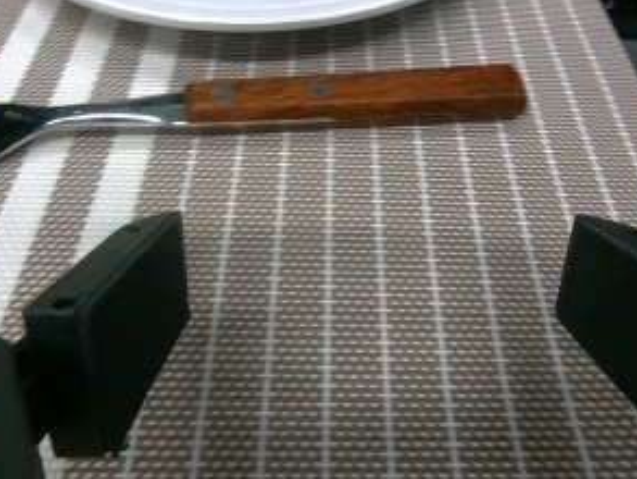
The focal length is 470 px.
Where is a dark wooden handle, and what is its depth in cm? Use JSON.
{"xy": [470, 92], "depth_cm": 13.6}
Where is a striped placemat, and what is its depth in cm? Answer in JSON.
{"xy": [379, 358], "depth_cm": 10.3}
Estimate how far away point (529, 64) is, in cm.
15.6
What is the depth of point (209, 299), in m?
0.109
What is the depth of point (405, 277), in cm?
11.4
